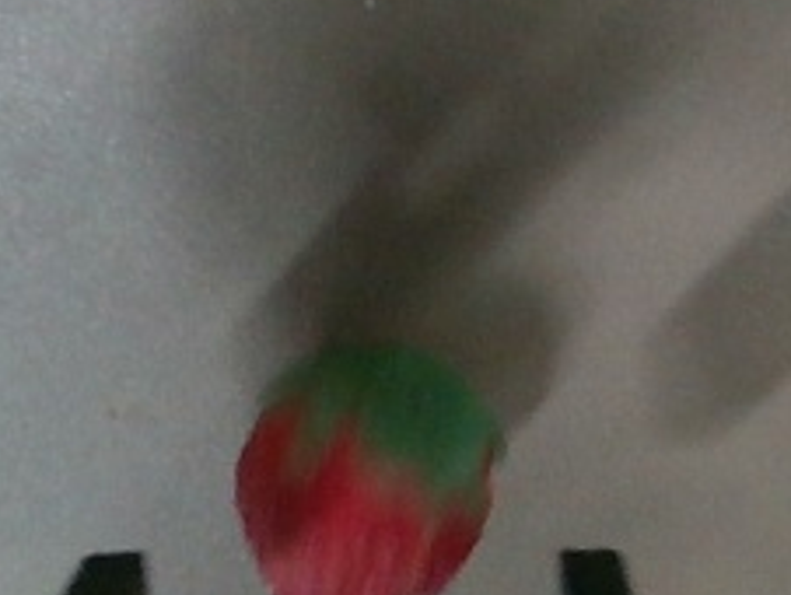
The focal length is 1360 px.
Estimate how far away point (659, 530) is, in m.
0.196
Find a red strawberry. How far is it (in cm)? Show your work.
Location: (369, 460)
Edges: (245, 538), (492, 420)
Size in the image = sqrt((492 - 245)^2 + (538 - 420)^2) = 274 px
True size ≈ 3.5 cm
Depth = focal length * true size / size in the image = 1360 * 3.5 / 274 = 17.4 cm
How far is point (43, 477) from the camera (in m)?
0.197
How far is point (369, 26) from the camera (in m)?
0.164
